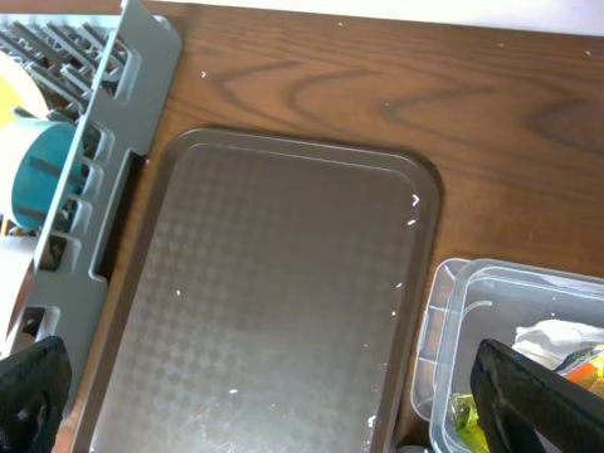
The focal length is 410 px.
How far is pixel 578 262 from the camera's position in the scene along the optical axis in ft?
1.185

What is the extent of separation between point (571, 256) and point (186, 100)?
1.387 ft

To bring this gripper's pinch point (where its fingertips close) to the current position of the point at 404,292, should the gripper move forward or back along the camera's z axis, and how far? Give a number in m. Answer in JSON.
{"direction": "forward", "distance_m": 0.286}

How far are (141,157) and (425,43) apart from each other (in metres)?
0.340

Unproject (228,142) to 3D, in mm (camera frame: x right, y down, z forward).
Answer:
(-83, -94, 452)

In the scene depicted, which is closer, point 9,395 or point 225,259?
point 9,395

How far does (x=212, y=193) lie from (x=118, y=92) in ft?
0.480

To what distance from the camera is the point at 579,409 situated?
0.230ft

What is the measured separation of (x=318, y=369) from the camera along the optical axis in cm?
38.1

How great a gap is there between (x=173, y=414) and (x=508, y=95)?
0.453 metres

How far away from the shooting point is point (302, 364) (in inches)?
15.16

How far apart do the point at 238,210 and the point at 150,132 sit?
0.153 m

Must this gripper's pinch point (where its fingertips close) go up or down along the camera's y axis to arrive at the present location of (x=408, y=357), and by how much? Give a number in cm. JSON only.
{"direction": "down", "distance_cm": 8.1}

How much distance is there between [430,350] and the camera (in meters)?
0.365

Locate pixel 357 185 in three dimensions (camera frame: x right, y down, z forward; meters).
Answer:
(0.054, -0.041, 0.413)

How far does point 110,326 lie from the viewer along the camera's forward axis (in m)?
0.433

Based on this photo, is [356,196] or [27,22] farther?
[27,22]

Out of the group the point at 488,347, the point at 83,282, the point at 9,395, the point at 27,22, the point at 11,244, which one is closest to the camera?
the point at 9,395

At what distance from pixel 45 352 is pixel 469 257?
36.0cm

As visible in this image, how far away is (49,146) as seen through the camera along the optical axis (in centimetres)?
38.0

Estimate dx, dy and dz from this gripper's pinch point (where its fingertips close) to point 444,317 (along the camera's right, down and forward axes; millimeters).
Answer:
(133, 45, 275)

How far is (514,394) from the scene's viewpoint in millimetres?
83

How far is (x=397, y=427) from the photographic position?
1.167ft

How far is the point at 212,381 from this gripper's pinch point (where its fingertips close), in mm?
336

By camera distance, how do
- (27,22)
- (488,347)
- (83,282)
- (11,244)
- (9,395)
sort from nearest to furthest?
(9,395), (488,347), (11,244), (83,282), (27,22)

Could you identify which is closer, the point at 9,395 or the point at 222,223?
the point at 9,395

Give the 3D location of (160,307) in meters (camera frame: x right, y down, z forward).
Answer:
(-0.152, 0.087, 0.426)
